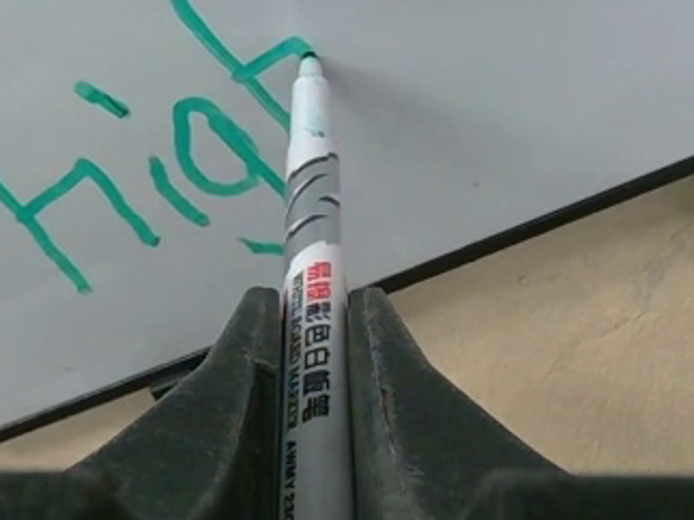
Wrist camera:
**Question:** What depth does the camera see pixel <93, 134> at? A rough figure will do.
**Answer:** The photo places pixel <93, 134> at a depth of 8 in.

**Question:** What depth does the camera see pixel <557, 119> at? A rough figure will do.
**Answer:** The photo places pixel <557, 119> at a depth of 9 in.

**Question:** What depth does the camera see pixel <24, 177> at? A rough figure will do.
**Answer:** The photo places pixel <24, 177> at a depth of 8 in.

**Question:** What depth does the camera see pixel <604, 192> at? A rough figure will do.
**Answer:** The photo places pixel <604, 192> at a depth of 9 in.

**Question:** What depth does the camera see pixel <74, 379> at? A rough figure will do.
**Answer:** The photo places pixel <74, 379> at a depth of 10 in.

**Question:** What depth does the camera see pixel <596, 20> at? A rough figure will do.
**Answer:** The photo places pixel <596, 20> at a depth of 8 in.

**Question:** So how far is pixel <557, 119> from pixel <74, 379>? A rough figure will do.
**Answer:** The direct distance between pixel <557, 119> and pixel <74, 379> works out to 6 in.

